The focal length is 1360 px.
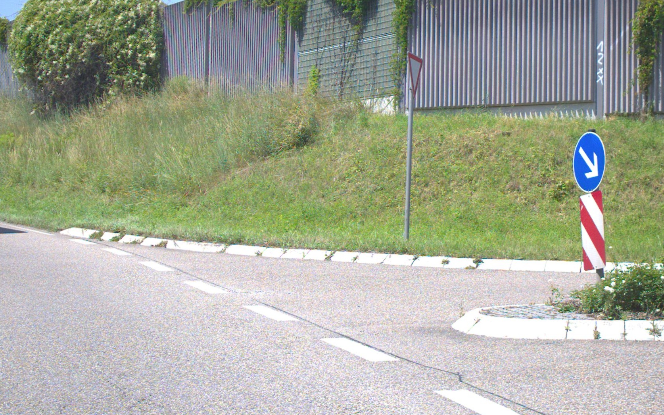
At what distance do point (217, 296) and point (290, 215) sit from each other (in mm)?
12279

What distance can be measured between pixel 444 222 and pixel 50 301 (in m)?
11.6

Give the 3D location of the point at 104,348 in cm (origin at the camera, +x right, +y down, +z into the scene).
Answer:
(-192, 118, 1148)

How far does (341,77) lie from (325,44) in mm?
1318

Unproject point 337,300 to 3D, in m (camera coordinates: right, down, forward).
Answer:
(0.06, 1.04, 15.24)

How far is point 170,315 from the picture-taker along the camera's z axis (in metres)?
13.9

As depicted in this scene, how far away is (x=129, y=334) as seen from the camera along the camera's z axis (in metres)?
12.4

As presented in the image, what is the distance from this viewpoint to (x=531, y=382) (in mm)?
9754

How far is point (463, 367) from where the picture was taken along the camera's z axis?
10464 millimetres

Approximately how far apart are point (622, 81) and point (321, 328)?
19.0m

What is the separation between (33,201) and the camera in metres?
36.6

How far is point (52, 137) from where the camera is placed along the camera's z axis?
4194cm

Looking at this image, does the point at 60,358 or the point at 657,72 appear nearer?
the point at 60,358

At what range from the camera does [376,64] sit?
113 ft

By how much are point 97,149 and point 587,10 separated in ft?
47.6

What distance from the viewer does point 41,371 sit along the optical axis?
10.3 metres

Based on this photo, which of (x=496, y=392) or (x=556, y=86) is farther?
(x=556, y=86)

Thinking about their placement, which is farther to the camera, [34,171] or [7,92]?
[7,92]

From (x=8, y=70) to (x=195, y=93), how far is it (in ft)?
65.0

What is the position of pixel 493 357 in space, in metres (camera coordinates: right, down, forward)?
(1.30, 1.20, 10.90)

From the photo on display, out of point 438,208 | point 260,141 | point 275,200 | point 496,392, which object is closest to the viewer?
point 496,392

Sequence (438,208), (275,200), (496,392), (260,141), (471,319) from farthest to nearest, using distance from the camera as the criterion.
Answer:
(260,141), (275,200), (438,208), (471,319), (496,392)

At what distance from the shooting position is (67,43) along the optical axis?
44546 millimetres
